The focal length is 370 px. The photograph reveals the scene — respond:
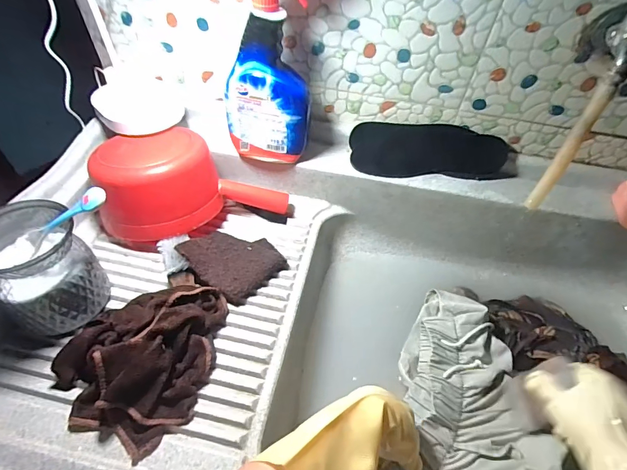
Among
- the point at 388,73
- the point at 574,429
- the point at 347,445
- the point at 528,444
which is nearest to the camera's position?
the point at 347,445

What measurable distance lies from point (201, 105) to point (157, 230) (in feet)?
0.82

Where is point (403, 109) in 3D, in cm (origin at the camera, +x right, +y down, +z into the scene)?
(14.2, -19.8, 58.4)

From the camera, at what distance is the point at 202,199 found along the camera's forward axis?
0.53m

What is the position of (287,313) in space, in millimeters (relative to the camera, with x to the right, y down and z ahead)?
(-34, 103, 488)

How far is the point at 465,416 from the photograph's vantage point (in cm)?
48.1

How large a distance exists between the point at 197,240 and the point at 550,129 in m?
0.55

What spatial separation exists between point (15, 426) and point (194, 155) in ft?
1.19

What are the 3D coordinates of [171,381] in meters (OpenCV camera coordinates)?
(-0.151, 0.156, 0.396)

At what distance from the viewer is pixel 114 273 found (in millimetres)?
510

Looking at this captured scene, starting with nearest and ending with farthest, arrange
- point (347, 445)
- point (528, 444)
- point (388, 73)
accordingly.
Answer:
point (347, 445) → point (528, 444) → point (388, 73)

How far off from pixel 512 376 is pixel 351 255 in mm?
307

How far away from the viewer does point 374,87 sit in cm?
56.7

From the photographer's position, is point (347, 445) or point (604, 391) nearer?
point (347, 445)

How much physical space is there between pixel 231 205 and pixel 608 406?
53.9cm

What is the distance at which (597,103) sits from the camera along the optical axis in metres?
0.43

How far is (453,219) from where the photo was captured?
2.029 ft

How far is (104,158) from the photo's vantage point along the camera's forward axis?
1.644 feet

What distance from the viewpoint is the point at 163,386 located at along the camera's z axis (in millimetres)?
388

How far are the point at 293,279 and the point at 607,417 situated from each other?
37.3cm

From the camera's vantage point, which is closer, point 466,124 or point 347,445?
point 347,445

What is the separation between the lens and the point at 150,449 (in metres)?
0.36

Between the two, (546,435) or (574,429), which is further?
(546,435)
